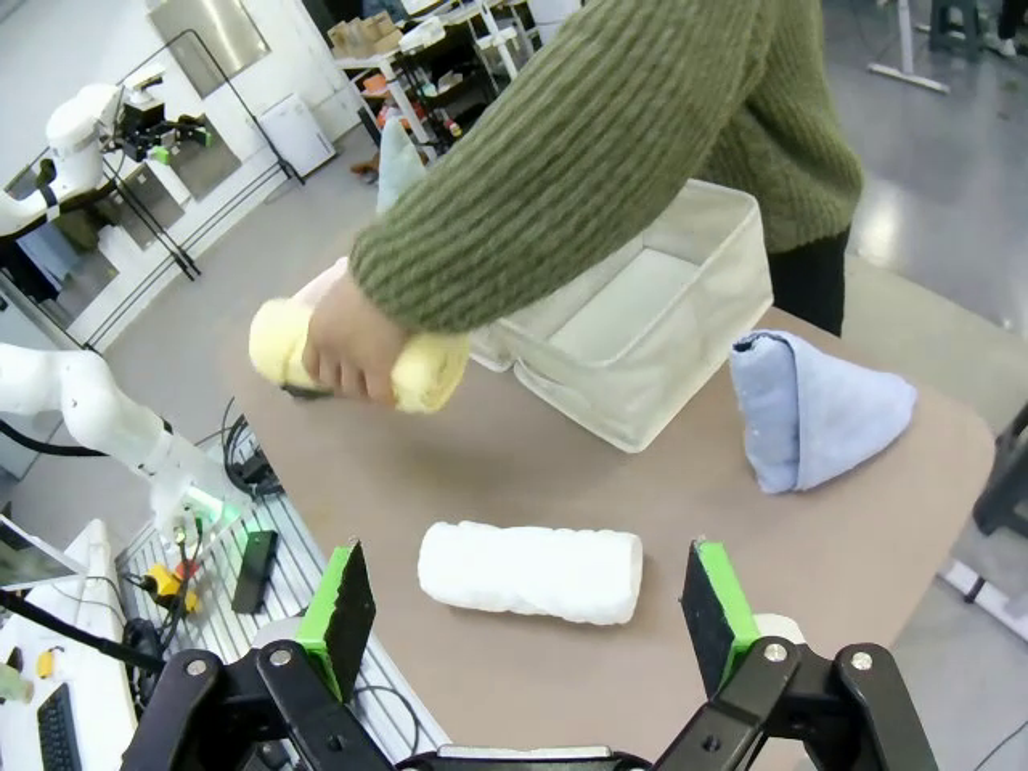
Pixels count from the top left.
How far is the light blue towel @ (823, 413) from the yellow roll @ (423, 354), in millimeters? roughly 330 mm
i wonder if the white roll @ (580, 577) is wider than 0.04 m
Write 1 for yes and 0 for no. 1
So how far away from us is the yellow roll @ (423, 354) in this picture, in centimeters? roughly 39.4 cm
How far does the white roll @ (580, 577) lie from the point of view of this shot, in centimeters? roughly 47.2 cm
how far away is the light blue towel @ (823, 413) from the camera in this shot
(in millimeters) roughly 446 mm
